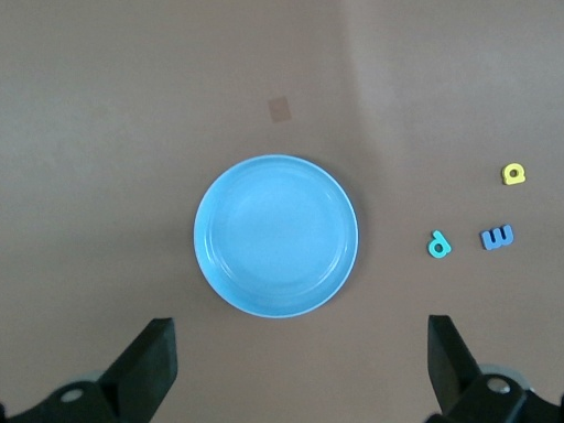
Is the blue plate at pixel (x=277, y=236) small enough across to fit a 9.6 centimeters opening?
No.

